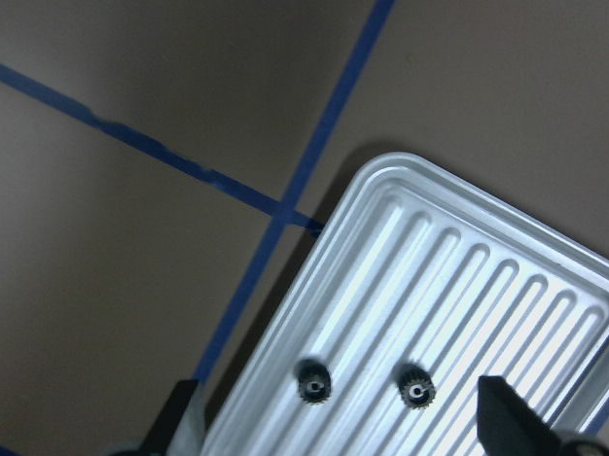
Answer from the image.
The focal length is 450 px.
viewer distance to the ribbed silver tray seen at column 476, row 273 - 277 mm.
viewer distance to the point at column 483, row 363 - 285 mm.
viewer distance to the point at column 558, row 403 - 287 mm.
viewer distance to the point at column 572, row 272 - 273 mm.
